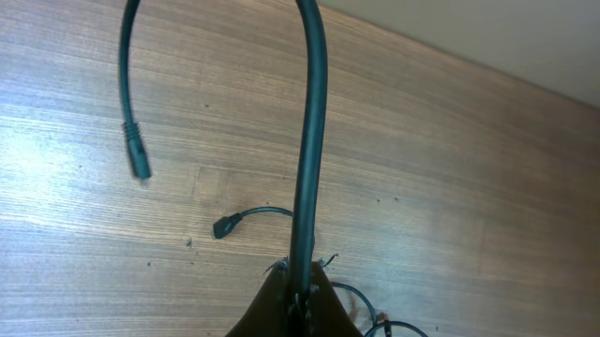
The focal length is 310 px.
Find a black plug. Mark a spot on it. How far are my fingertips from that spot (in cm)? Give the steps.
Where the fingertips would meet: pixel (297, 276), depth ≈ 9.5 cm
Black plug: pixel (223, 226), depth ≈ 38.3 cm
Forward = object depth - fingertip depth = 38.3 - 9.5 = 28.8 cm
Right of the fingertips ≈ -9.6 cm
Down from the fingertips ≈ 3.8 cm
Distance = sqrt(forward^2 + right^2 + down^2) = sqrt(28.8^2 + (-9.6)^2 + 3.8^2) = 30.6 cm
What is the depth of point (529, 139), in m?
0.584
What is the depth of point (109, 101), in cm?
36.3
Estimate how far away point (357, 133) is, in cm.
46.6
